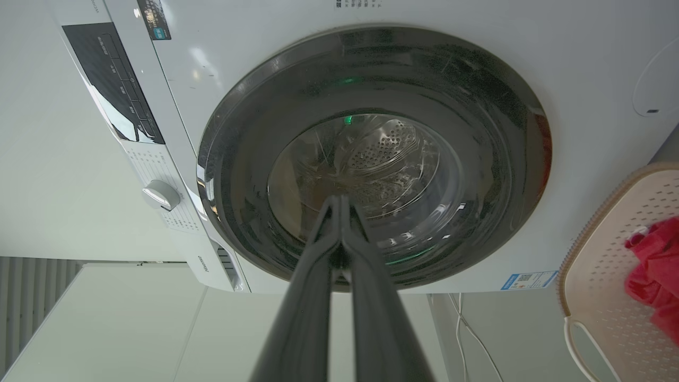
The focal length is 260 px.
**Give me the range from the camera to the basket near (x=599, y=297).**
42.9 cm.

**Roughly how far is point (x=537, y=92) from the basket near (x=599, y=297) in the actual scene?**
38.4 cm.

**Would you say point (x=472, y=320) is behind point (x=417, y=226), depth-wise, from the camera's view? Return a boolean.**
True

**Let me know the depth of point (x=194, y=61).**
31.6 cm.

**Which is nearest the camera out of point (x=537, y=92) and point (x=283, y=246)?**
Point (x=537, y=92).

**how far is point (x=472, y=320) from point (x=417, y=226) in real life**
79.9 cm.

**Give me the depth of point (x=486, y=204).**
39.3 cm.

**What distance is point (x=619, y=133) from the camera at?**
36.0 cm.

